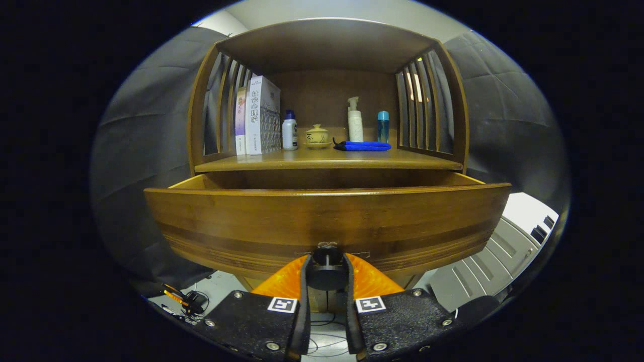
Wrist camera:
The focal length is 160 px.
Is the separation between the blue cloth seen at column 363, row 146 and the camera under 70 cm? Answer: Yes
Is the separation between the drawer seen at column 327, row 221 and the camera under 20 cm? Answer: Yes
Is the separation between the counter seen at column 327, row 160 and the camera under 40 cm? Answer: Yes
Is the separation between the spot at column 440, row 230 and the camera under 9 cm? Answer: No
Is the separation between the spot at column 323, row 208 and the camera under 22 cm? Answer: Yes
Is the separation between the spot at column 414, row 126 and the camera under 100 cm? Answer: Yes
